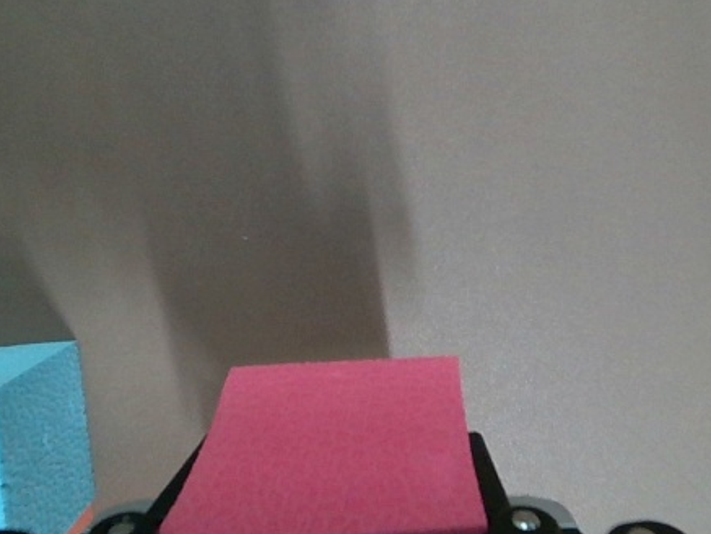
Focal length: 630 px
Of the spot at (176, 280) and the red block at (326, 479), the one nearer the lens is the red block at (326, 479).
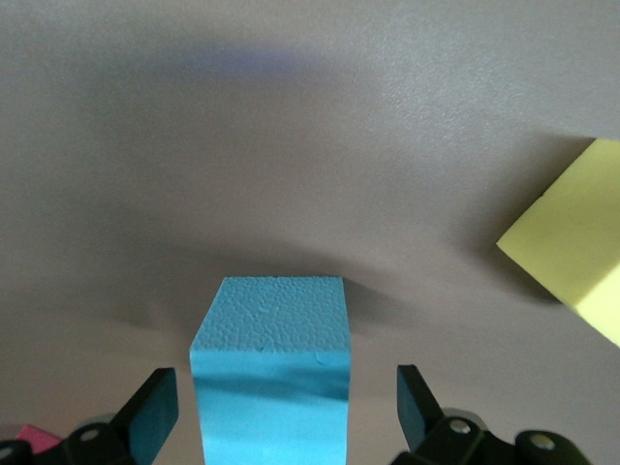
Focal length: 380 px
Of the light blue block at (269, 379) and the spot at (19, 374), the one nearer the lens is the light blue block at (269, 379).
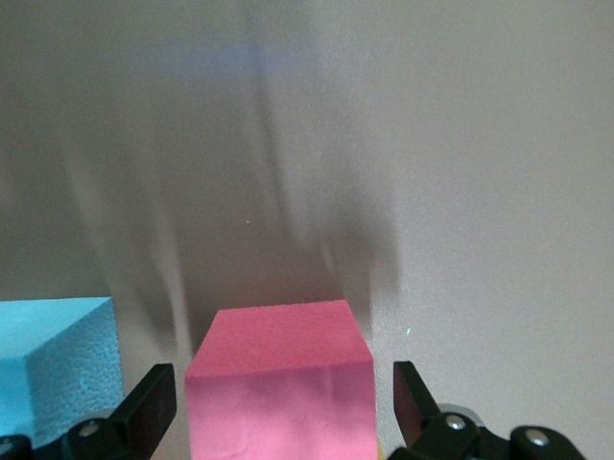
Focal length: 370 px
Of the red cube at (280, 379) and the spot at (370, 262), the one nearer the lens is the red cube at (280, 379).
